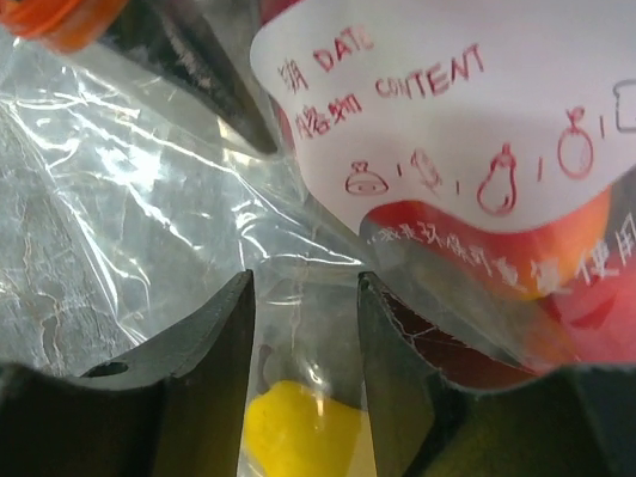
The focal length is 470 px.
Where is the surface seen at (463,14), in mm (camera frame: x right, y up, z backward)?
(24, 38, -78)

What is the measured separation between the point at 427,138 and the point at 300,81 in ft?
0.091

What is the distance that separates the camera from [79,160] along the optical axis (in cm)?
16.7

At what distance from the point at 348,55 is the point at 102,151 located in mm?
116

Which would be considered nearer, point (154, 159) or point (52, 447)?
point (52, 447)

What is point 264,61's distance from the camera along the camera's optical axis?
0.311 ft

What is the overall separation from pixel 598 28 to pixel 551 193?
2.9cm

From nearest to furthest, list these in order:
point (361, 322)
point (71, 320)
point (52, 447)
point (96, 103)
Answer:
point (52, 447)
point (361, 322)
point (96, 103)
point (71, 320)

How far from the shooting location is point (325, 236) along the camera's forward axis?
17.2 centimetres

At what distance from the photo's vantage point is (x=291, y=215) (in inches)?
6.73

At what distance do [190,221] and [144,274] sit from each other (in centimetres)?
3.0

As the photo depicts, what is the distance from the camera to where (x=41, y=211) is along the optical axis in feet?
0.571

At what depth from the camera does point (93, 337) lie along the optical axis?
19.3 cm

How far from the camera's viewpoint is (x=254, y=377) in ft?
0.647

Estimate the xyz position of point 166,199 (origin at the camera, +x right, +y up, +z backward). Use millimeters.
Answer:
(-56, 15, -171)

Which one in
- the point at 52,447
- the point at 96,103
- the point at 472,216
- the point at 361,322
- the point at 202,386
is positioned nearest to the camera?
the point at 52,447

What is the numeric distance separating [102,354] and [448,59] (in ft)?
0.593

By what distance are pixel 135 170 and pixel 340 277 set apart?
0.085 metres

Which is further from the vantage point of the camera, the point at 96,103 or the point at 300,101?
the point at 96,103

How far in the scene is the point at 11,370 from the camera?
3.3 centimetres

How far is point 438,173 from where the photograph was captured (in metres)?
0.095

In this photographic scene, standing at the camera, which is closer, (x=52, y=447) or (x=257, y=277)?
(x=52, y=447)

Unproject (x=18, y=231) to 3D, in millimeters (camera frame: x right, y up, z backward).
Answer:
(-116, 3, -177)
